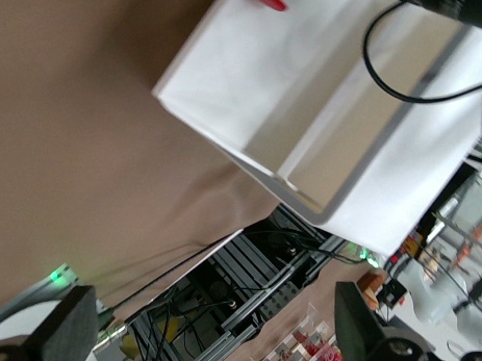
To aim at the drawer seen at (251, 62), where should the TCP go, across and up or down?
Right by 18mm / up by 118mm.

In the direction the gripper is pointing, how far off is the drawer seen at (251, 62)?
254mm.

